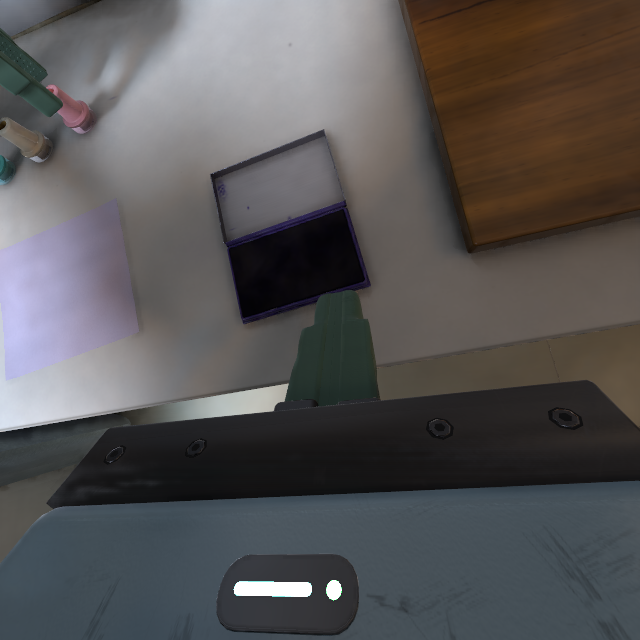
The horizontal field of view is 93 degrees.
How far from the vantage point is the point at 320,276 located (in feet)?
0.820

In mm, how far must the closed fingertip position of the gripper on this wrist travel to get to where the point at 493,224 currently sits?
148

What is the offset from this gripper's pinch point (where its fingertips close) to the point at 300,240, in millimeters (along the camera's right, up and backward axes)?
(-27, 63, -106)

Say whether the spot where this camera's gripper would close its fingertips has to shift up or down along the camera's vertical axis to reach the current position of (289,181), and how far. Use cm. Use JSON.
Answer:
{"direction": "up", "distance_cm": 12.3}

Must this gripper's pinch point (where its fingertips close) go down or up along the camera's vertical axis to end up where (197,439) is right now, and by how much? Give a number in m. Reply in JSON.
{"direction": "down", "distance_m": 0.032}

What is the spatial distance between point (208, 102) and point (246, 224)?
14.9cm

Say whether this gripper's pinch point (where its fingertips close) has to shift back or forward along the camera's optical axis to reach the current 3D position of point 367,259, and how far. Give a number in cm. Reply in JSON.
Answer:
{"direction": "forward", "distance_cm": 10.2}

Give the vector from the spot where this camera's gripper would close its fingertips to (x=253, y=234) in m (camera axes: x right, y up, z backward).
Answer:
(-0.070, 0.071, -0.117)

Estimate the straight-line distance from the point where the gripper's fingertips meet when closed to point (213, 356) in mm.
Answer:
162

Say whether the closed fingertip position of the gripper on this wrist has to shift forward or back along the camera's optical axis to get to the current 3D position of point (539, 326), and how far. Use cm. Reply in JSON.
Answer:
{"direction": "forward", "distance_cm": 6.8}

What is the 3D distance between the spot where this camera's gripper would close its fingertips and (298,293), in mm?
105

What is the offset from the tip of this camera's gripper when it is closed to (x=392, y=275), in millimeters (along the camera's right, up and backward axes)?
(49, 31, -95)

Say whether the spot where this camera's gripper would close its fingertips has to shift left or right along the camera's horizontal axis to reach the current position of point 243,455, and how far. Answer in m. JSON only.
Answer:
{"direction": "left", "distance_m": 0.026}

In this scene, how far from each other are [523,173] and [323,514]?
0.872ft

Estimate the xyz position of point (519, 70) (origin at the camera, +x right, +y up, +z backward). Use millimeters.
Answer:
(154, 193, -232)

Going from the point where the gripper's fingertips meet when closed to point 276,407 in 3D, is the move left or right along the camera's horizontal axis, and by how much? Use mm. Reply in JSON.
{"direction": "left", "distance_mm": 23}

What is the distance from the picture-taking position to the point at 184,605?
0.041 metres

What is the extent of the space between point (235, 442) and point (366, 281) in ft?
0.643

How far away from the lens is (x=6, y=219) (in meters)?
0.347

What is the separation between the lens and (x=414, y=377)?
0.751 m
